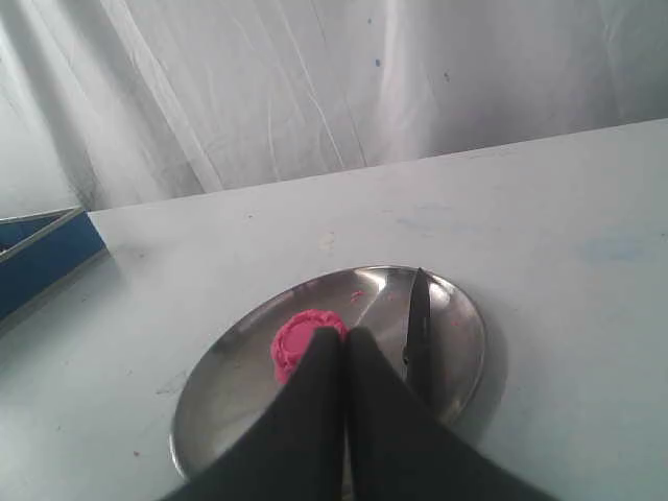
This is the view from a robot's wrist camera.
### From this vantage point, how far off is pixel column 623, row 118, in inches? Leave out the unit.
25.2

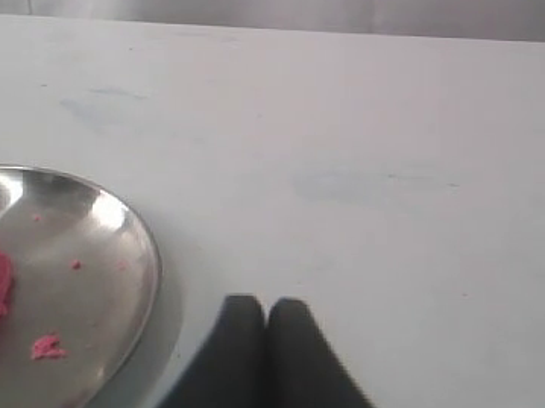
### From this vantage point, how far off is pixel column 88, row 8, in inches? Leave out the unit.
30.0

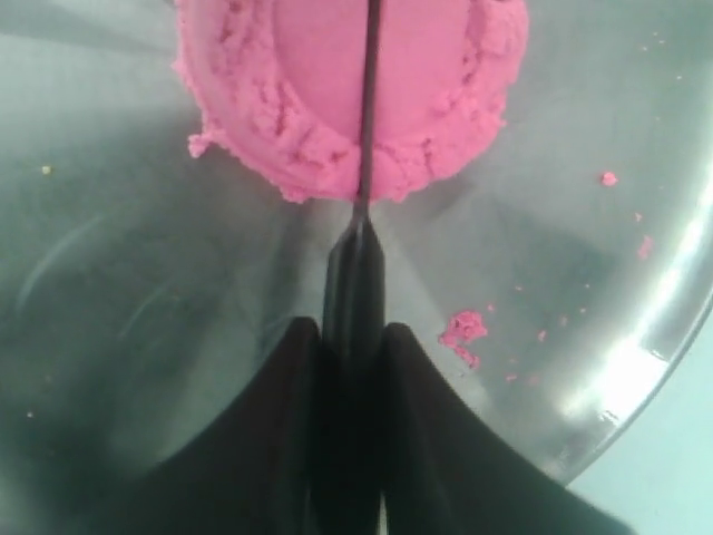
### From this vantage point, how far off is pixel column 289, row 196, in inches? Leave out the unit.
5.1

